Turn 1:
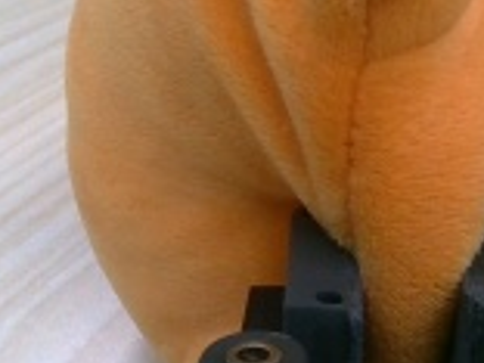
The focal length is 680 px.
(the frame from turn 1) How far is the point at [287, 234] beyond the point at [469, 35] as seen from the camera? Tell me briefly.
Depth difference is 24 millimeters.
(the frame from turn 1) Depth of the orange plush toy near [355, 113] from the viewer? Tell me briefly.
The depth is 75 millimeters.
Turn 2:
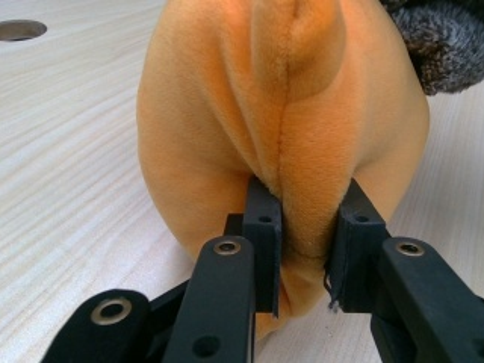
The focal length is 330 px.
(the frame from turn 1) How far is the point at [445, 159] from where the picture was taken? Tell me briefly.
Approximately 74 millimeters.
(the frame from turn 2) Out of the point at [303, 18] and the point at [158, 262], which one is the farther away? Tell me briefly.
The point at [158, 262].
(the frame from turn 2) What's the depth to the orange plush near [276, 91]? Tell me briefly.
About 71 millimeters from the camera.
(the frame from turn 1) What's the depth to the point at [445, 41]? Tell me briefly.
The depth is 72 millimeters.
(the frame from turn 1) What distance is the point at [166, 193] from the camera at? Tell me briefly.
Maybe 98 millimeters.
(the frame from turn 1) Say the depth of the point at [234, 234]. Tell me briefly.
The camera is 98 millimeters from the point at [234, 234].
